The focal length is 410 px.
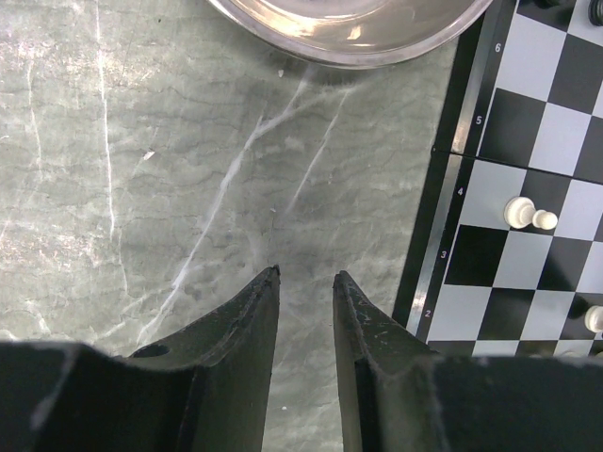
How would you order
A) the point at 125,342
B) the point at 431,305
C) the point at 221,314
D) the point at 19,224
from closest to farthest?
1. the point at 221,314
2. the point at 19,224
3. the point at 125,342
4. the point at 431,305

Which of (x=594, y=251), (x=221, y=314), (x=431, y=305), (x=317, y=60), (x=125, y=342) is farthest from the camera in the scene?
(x=594, y=251)

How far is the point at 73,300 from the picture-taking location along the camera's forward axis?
6.68 inches

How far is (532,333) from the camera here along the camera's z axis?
9.00 inches

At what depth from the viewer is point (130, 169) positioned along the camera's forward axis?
162 millimetres

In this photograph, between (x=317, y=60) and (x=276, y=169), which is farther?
(x=276, y=169)

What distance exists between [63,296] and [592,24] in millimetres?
266

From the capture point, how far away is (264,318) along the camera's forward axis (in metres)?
0.11

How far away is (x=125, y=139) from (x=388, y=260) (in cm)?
13.2

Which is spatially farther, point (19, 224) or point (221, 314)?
point (19, 224)

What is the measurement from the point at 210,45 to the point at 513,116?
0.14 metres

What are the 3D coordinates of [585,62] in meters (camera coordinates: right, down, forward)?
(0.138, -0.080, 0.189)

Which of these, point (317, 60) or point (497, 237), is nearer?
point (317, 60)

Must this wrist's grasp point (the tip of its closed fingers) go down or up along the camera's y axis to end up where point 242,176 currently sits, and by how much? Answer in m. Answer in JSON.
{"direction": "up", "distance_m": 0.039}

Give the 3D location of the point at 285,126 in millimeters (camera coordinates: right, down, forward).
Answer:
(-7, -42, 175)

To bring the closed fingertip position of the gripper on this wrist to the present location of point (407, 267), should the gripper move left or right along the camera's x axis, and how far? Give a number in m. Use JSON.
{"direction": "right", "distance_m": 0.054}

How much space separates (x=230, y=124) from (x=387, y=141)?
0.239ft

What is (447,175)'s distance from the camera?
187mm

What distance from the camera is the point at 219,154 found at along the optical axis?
17.0 cm

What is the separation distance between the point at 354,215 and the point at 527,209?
0.281 feet

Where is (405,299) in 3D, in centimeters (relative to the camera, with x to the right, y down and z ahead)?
(5.4, 3.8, 20.8)

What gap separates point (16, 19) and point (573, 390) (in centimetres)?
18.0

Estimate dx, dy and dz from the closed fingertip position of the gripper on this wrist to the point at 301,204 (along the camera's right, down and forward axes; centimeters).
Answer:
(-0.2, -2.8, 3.7)

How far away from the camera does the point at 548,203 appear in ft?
0.68

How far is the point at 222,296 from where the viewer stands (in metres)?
0.19

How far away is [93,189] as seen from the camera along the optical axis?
0.16 meters

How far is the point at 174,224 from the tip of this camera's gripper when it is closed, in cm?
6.2
